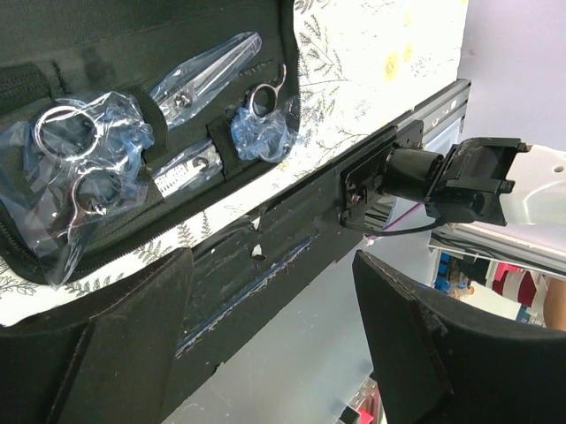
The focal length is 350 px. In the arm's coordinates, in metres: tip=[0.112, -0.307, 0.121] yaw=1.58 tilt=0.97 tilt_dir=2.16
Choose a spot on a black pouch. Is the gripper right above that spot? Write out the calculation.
Black pouch: at (64, 48)
Where the gripper would land: (144, 202)
Offset right in the picture: about -0.028 m
Offset up in the picture: about 0.083 m
Picture right, in the arm's axes = (cos(yaw), sin(yaw)) = (cos(1.58), sin(1.58)) = (-0.009, 1.000)
Picture up, in the arm's axes = (-sin(yaw), cos(yaw)) = (-1.000, -0.009)
Move = offset right * picture right + offset up * picture up = -0.028 * (-0.009, 1.000) + 0.083 * (-1.000, -0.009) = (-0.083, -0.029) m
Goal = tip + move = (0.112, -0.307) + (-0.083, -0.029) = (0.029, -0.336) m
Length of the move = sqrt((-0.083)^2 + (-0.029)^2) = 0.088 m
Lined up (within 0.02 m)? 0.088 >= 0.02, so no
